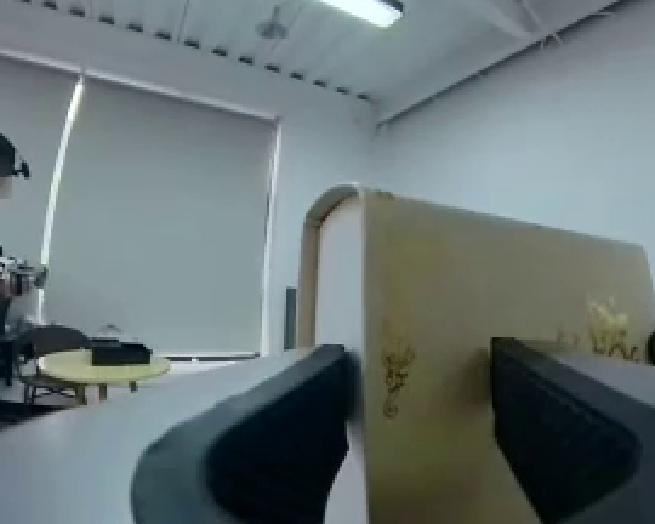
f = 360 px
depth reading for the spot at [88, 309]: 2.90 m
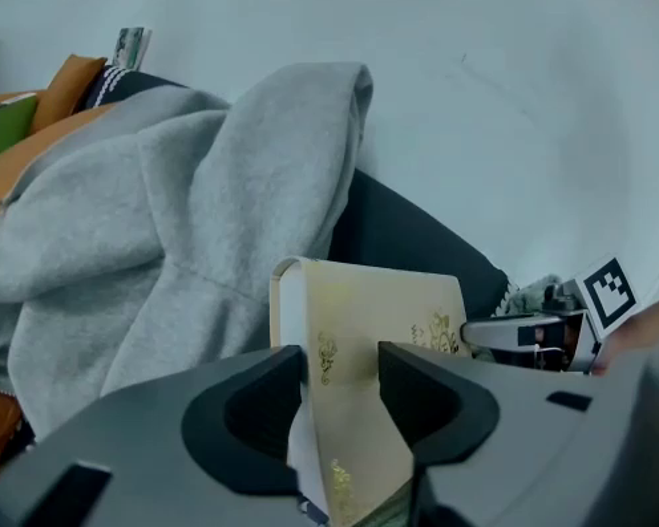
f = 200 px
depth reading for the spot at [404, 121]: 0.29 m
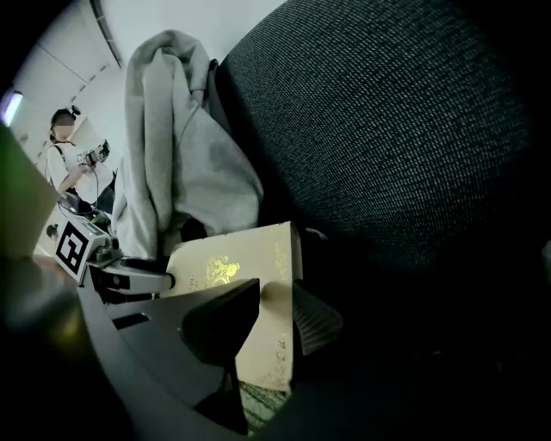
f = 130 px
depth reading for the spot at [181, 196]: 0.20 m
